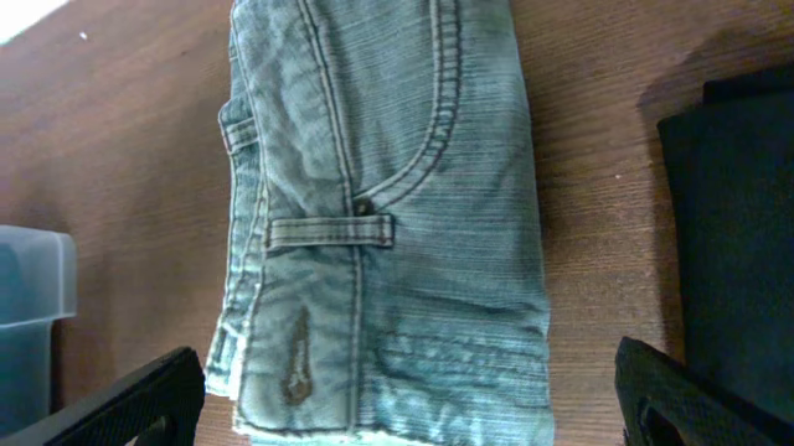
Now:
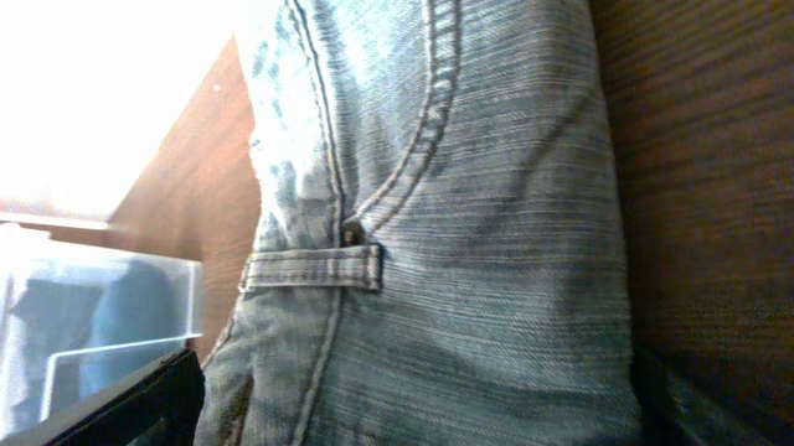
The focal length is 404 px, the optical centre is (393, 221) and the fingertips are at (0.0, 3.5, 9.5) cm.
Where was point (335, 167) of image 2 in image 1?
[344, 156]
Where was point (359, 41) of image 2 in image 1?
[364, 62]
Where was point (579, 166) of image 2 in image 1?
[527, 174]
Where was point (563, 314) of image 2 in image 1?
[518, 254]
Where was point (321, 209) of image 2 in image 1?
[333, 188]
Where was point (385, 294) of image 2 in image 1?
[397, 248]
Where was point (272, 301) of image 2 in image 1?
[303, 256]
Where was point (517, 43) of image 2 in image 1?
[496, 99]
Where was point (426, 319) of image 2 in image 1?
[431, 262]
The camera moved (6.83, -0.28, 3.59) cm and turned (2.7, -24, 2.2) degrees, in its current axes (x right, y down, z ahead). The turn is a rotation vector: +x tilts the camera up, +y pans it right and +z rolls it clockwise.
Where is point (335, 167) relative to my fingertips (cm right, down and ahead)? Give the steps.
In image 1: (344, 156)
Lens distortion: small
With the camera's turn undone = (344, 156) rotated by (-2.7, 24, -2.2) degrees = (515, 172)
Parallax in x = 515 - 335 = 180 px
Pixels from centre = 515 - 393 = 122 px
Depth = (focal length · move right - pixels from centre · move ahead) / parallax = (404 · 6.83 - 122 · 3.59) / 180 = (2759.32 - 437.98) / 180 = 2321.34 / 180 = 12.9 cm
Right of the camera = (x - centre x) · depth / focal length = (335 - 393) · 12.9 / 404 = -1.9 cm
Down from the camera = (y - centre y) · depth / focal length = (167 - 221) · 12.9 / 404 = -1.7 cm
Offset = (right, down, depth) - fingertips = (-1.9, -1.7, 12.9) - (0.0, 3.5, 9.5) = (-1.9, -5.2, 3.4) cm
Between the fingers? no
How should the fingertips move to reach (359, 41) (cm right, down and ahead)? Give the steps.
In image 1: (364, 62)
Lens distortion: small
With the camera's turn undone = (364, 62) rotated by (-2.7, 24, -2.2) degrees = (532, 73)
Parallax in x = 532 - 359 = 173 px
Pixels from centre = 532 - 393 = 139 px
Depth = (focal length · move right - pixels from centre · move ahead) / parallax = (404 · 6.83 - 139 · 3.59) / 173 = (2759.32 - 499.01) / 173 = 2260.31 / 173 = 13.1 cm
Right of the camera = (x - centre x) · depth / focal length = (359 - 393) · 13.1 / 404 = -1.1 cm
Down from the camera = (y - centre y) · depth / focal length = (41 - 221) · 13.1 / 404 = -5.8 cm
Offset = (right, down, depth) - fingertips = (-1.1, -5.8, 13.1) - (0.0, 3.5, 9.5) = (-1.1, -9.3, 3.6) cm
Between the fingers? no
